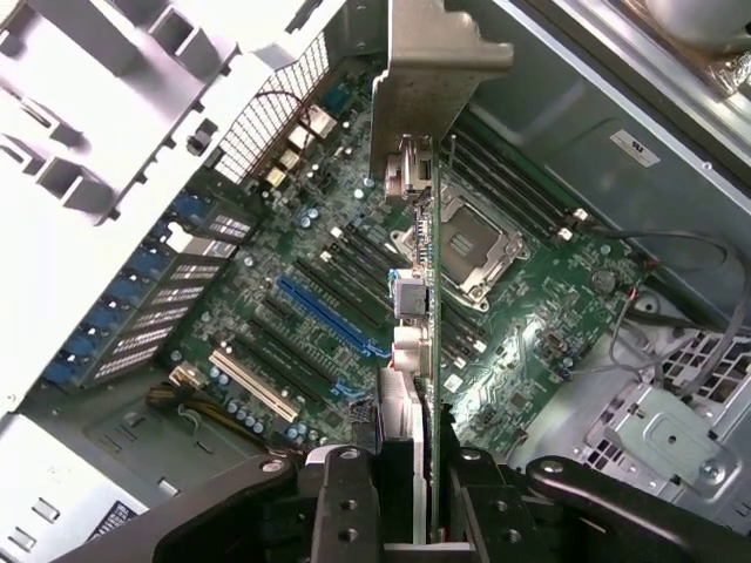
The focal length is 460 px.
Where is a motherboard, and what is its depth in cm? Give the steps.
Location: (288, 337)
Edge pixels: (259, 437), (489, 143)
Span in the image = √((489 - 259)² + (437 - 143)²) = 373 px
True span ≈ 31.0 cm
Distance = focal length × true span / span in the image = 460 × 31.0 / 373 = 38.2 cm
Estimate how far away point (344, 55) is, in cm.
33.7
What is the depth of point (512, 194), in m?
0.39
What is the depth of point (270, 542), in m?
0.10
